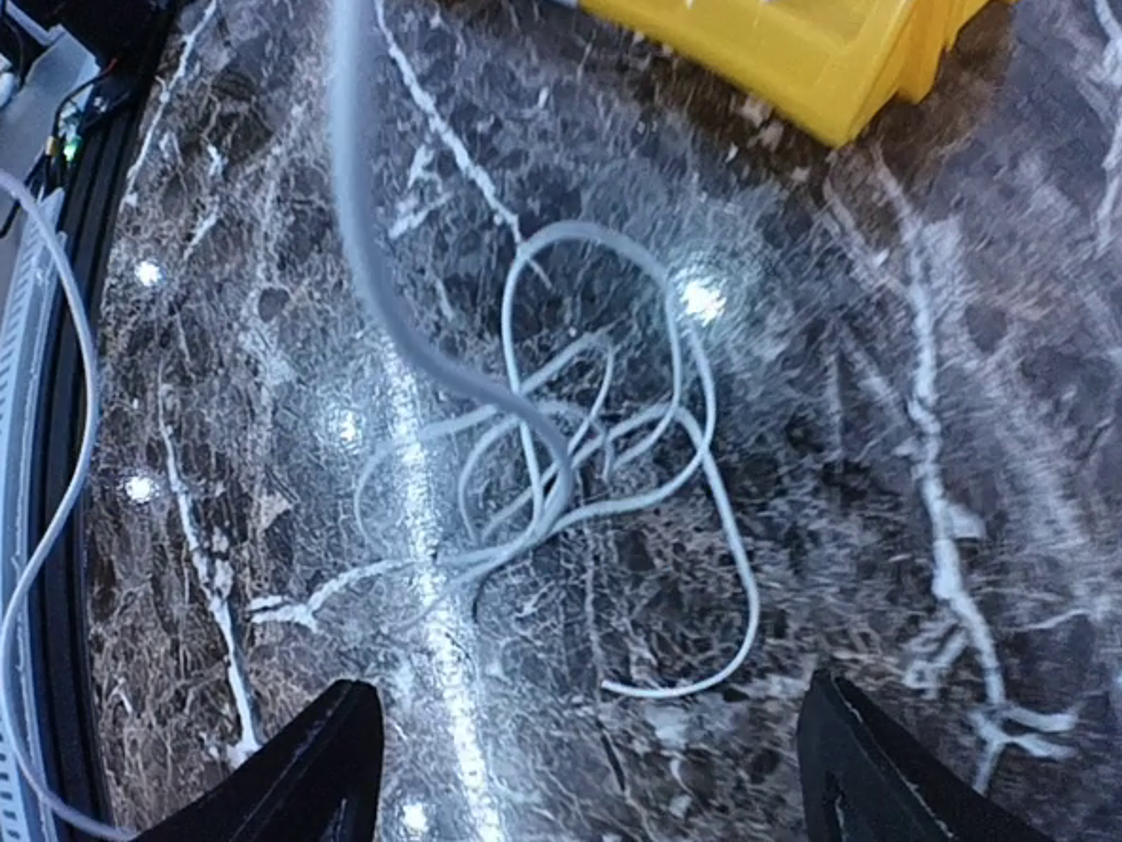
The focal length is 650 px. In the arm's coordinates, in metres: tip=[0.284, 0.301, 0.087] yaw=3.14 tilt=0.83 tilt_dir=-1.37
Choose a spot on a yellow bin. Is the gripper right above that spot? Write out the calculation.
Yellow bin: at (801, 65)
Where the gripper would land: (652, 678)
Error right in the picture ≈ 0.058 m
Error up in the picture ≈ 0.162 m
Picture right, in the arm's axes = (cos(yaw), sin(yaw)) = (cos(3.14), sin(3.14)) = (-1.000, 0.002)
Picture up, in the arm's axes = (-sin(yaw), cos(yaw)) = (-0.002, -1.000)
Move = error right × picture right + error up × picture up = 0.058 × (-1.000, 0.002) + 0.162 × (-0.002, -1.000) = (-0.058, -0.162) m
Goal = tip + move = (0.284, 0.301) + (-0.058, -0.162) = (0.226, 0.139) m
Length of the move = √((-0.058)² + (-0.162)²) = 0.172 m
Lined up (within 0.02 m)? 0.172 ≥ 0.02, so no
